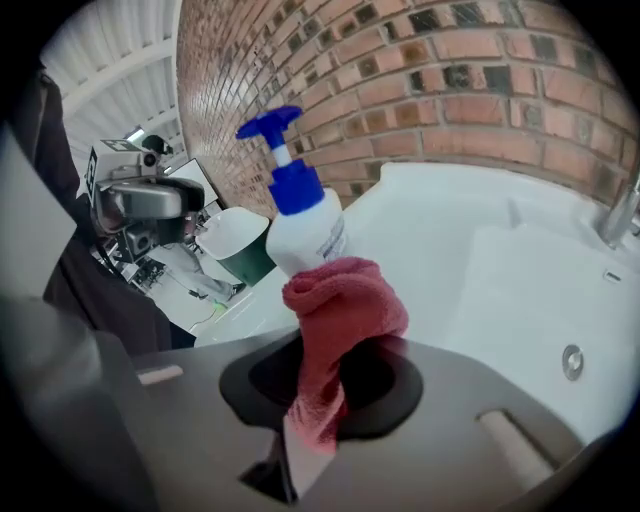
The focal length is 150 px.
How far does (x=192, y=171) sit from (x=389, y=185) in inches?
144.09

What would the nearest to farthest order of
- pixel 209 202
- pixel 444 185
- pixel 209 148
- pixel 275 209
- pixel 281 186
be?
pixel 281 186 → pixel 444 185 → pixel 275 209 → pixel 209 148 → pixel 209 202

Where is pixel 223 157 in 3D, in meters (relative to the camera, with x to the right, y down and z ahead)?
(-0.935, -0.900, 1.146)

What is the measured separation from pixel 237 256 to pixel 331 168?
3.244ft

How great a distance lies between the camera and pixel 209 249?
130.0 centimetres

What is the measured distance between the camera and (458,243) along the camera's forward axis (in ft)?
0.519

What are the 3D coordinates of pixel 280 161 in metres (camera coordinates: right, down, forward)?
(-0.021, -0.046, 0.069)

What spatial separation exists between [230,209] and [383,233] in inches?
90.29

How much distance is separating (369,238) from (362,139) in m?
0.289

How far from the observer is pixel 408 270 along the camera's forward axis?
0.543ft

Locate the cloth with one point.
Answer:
(344, 304)

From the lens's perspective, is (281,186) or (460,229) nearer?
(281,186)

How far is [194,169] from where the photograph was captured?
2256 mm

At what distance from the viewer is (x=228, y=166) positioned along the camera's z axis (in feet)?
3.943

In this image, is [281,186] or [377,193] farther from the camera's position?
[377,193]

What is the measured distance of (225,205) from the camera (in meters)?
2.932

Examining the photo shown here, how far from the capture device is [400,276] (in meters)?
0.164

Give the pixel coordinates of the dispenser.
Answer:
(300, 224)

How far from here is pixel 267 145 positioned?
607mm
